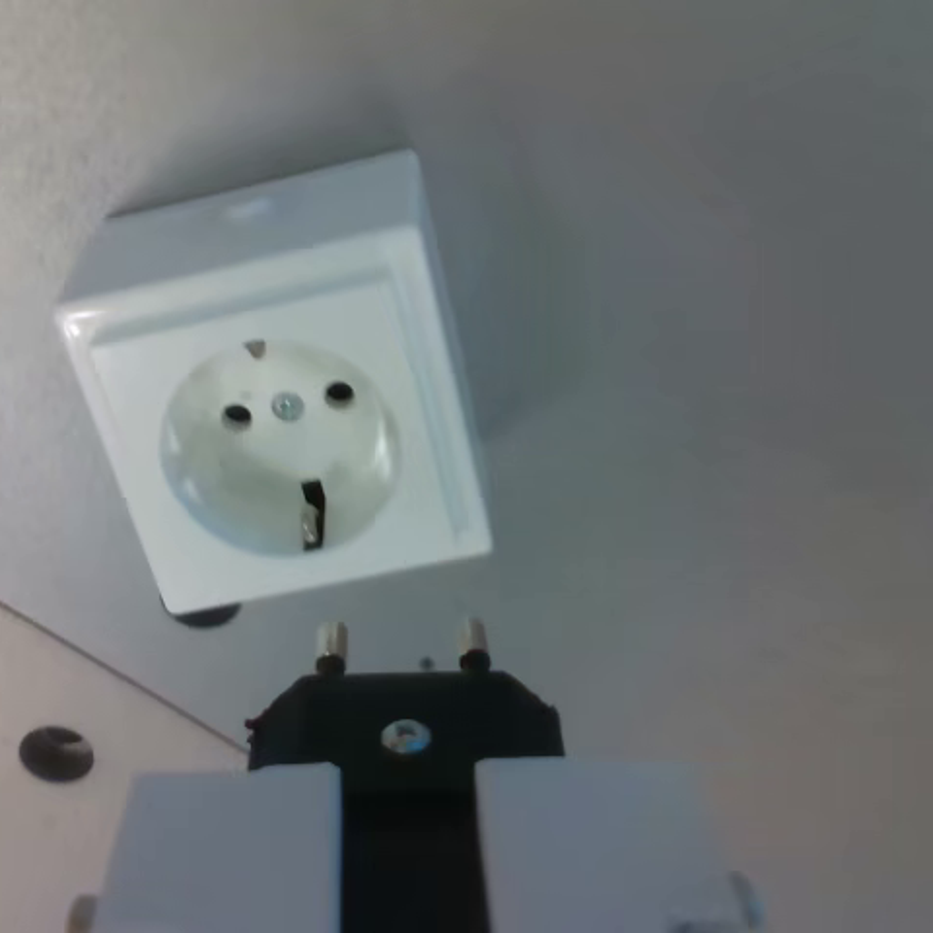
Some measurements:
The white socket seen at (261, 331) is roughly 6.1 cm across.
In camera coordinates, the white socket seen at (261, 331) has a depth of 18.7 cm.
